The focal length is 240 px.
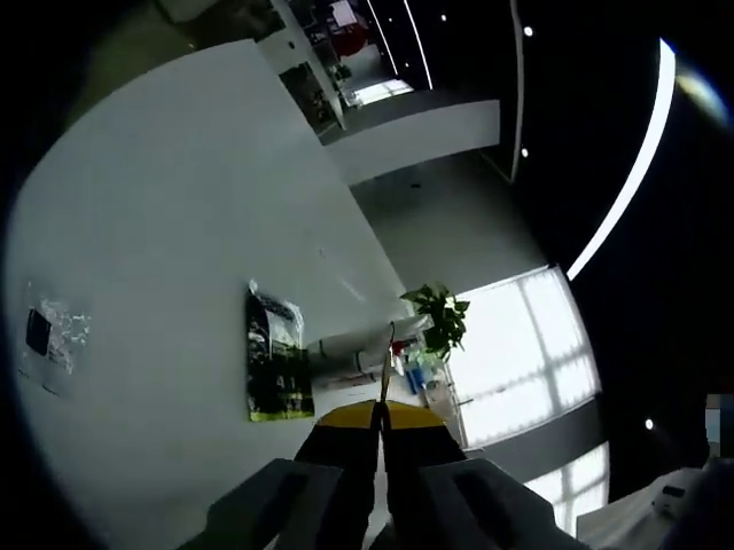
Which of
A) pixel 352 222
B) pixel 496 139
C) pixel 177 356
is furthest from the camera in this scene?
pixel 496 139

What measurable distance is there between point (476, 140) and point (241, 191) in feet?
9.760

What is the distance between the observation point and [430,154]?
2479 millimetres

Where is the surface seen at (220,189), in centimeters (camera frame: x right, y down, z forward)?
(-18.8, -12.0, 22.7)

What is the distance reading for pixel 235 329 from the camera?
0.208 metres

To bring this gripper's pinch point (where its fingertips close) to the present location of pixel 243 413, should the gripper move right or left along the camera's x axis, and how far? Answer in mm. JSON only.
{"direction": "left", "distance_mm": 120}

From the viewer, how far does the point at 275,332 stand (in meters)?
0.268

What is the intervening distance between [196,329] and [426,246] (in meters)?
2.819

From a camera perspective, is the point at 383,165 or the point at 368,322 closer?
the point at 368,322

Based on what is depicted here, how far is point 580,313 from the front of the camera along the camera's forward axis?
2.056 m

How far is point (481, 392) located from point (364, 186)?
311.2 cm

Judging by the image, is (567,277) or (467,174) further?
(467,174)

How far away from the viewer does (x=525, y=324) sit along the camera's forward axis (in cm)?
227.7

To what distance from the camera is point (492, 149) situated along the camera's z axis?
2.786 m

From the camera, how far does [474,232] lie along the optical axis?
2739 mm

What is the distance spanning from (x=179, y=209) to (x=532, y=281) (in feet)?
9.837

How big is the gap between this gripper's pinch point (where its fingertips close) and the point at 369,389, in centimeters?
42.6

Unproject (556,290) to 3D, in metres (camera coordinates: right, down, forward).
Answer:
(2.088, 0.009, 2.271)

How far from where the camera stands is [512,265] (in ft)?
8.202

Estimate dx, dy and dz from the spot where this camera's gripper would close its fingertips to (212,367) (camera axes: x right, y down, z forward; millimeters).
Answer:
(-138, 16, 39)

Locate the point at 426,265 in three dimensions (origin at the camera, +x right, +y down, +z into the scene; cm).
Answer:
(55.6, -28.2, 276.0)

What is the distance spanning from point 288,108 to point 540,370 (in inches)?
113.07

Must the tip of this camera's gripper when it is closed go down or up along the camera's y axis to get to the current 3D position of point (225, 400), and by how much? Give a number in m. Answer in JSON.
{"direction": "down", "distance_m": 0.045}

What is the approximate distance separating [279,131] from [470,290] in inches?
97.81

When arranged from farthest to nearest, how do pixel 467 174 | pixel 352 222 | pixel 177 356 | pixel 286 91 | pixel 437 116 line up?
1. pixel 467 174
2. pixel 437 116
3. pixel 352 222
4. pixel 286 91
5. pixel 177 356

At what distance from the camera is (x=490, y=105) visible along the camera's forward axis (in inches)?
74.45
